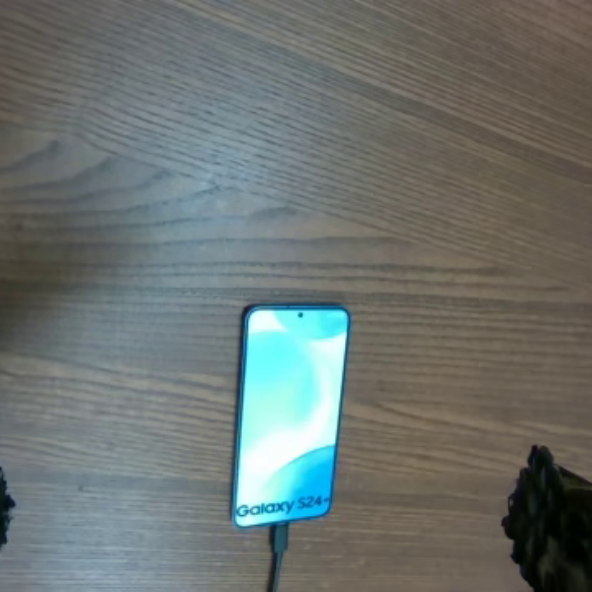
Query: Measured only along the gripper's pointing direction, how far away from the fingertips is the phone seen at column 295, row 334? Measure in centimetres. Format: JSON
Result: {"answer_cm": 23.8}
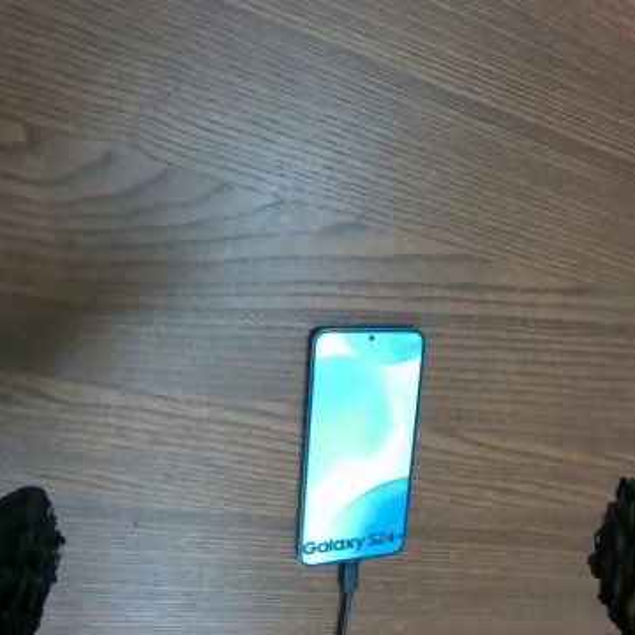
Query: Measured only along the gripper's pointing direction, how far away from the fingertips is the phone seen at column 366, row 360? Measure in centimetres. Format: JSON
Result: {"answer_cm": 23.8}
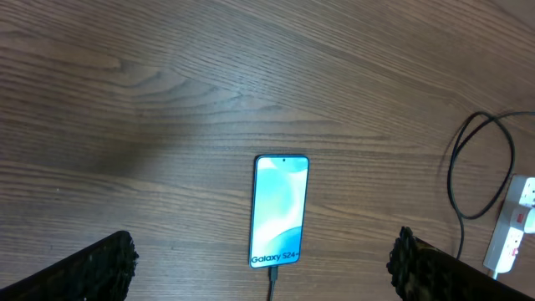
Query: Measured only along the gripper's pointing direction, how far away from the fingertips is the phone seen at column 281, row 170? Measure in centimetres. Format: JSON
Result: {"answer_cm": 23.8}
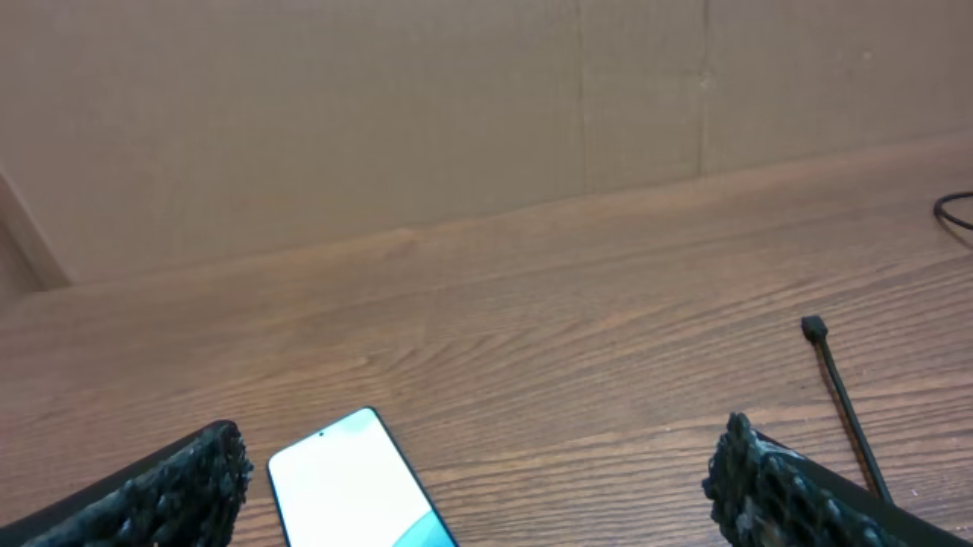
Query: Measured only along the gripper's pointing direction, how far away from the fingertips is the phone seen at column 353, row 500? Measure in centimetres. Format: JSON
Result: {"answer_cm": 12.3}
